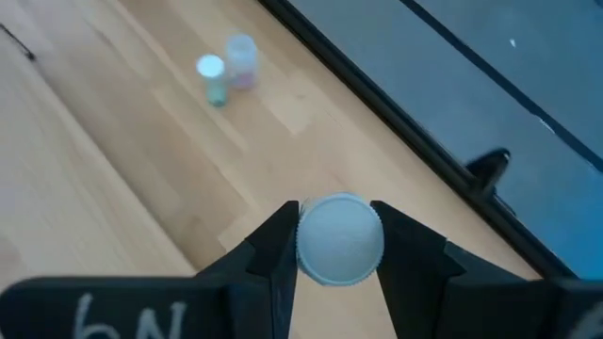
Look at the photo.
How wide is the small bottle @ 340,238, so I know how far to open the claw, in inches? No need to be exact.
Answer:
approximately 1 inch
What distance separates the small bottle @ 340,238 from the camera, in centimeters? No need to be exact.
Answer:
approximately 8 centimeters
